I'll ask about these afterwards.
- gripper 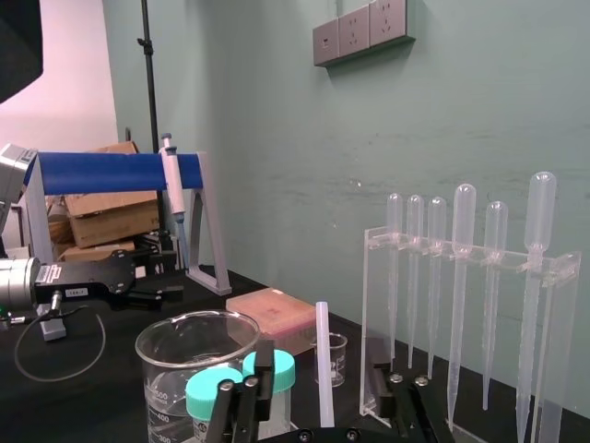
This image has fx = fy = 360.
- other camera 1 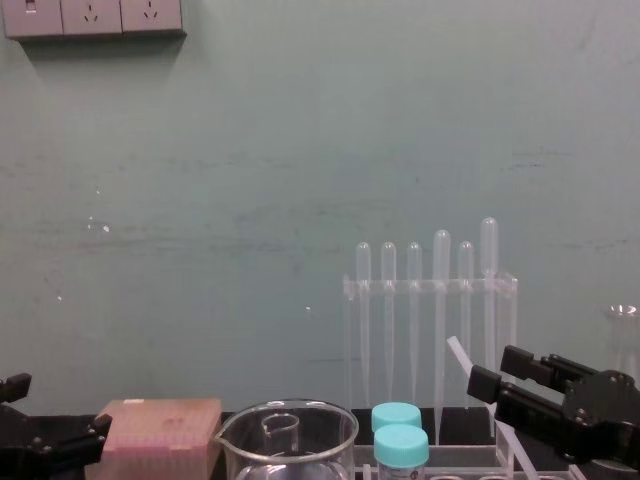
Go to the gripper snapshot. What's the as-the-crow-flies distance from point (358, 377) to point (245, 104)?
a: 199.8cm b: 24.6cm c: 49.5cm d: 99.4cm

d: 99.4cm

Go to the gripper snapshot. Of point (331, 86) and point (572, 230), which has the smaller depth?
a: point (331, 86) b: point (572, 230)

b: point (572, 230)

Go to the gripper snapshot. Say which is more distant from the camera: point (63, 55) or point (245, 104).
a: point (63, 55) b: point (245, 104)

a: point (63, 55)

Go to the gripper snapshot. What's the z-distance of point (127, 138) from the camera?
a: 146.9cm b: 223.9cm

b: 223.9cm

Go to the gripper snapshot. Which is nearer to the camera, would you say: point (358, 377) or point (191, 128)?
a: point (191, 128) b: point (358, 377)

b: point (358, 377)

